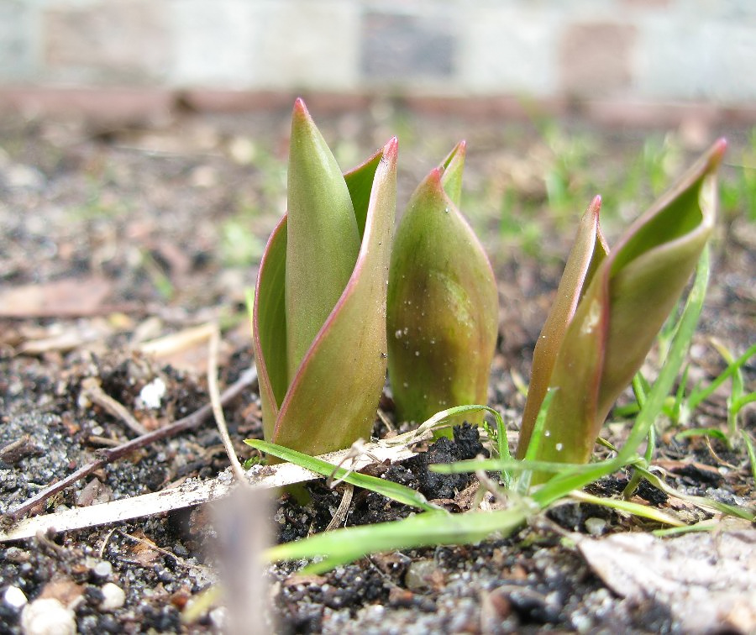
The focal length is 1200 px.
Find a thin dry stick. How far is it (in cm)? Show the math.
Position in the image: (138, 443)
Endpoints: (8, 514), (255, 378)
Size in pixels = √((255 − 8)² + (514 − 378)²) = 282 px
True size ≈ 6.2 cm
Depth = focal length × true size ÷ size in pixels = 1200 × 6.2 ÷ 282 = 26.4 cm
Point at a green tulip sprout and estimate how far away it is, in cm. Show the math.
Position in the image: (326, 296)
Endpoints: (303, 104), (311, 452)
Size in pixels = √((311 − 303)² + (452 − 104)²) = 348 px
True size ≈ 6.4 cm
Depth = focal length × true size ÷ size in pixels = 1200 × 6.4 ÷ 348 = 22.1 cm
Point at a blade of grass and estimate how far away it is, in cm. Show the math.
Position in the image: (397, 537)
Endpoints: (266, 557), (528, 511)
Size in pixels = √((528 − 266)² + (557 − 511)²) = 266 px
True size ≈ 4.3 cm
Depth = focal length × true size ÷ size in pixels = 1200 × 4.3 ÷ 266 = 19.4 cm
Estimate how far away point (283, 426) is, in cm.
22.6
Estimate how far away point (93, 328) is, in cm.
34.4
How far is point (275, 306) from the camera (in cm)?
23.8
